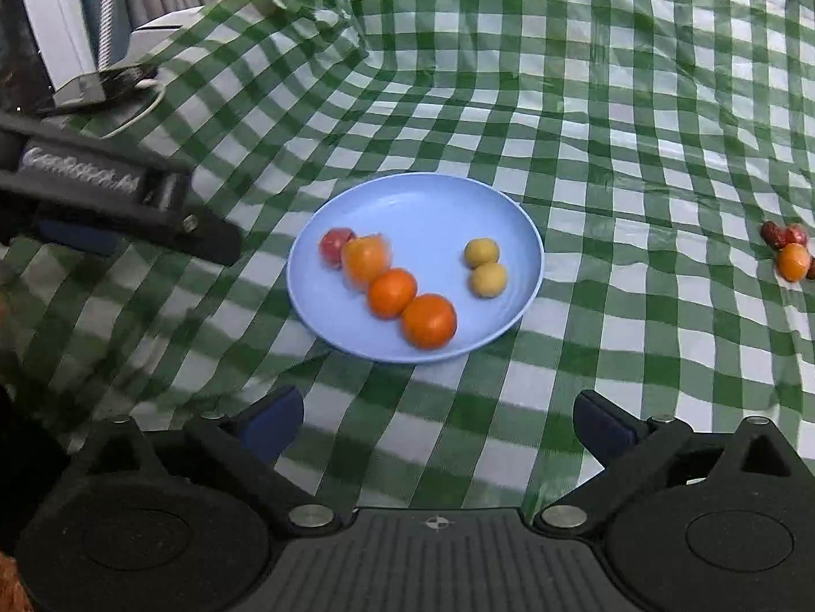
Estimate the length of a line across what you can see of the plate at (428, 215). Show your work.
True size ≈ 19.9 cm
Edges: (286, 268), (543, 268)
Apparent size = 543 - 286 = 257 px
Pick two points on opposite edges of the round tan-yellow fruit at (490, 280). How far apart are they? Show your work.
True size ≈ 2.8 cm
Edges: (469, 280), (507, 280)
Apparent size = 507 - 469 = 38 px
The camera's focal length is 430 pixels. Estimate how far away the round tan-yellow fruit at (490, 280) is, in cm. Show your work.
Distance from the camera = focal length * true size / apparent size = 430 * 2.8 / 38 = 31.7 cm
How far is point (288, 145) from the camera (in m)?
0.450
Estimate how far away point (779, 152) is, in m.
0.424
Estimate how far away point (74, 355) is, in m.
0.226
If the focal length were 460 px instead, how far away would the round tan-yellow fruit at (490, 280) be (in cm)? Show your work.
Distance from the camera = focal length * true size / apparent size = 460 * 2.8 / 38 = 33.9 cm
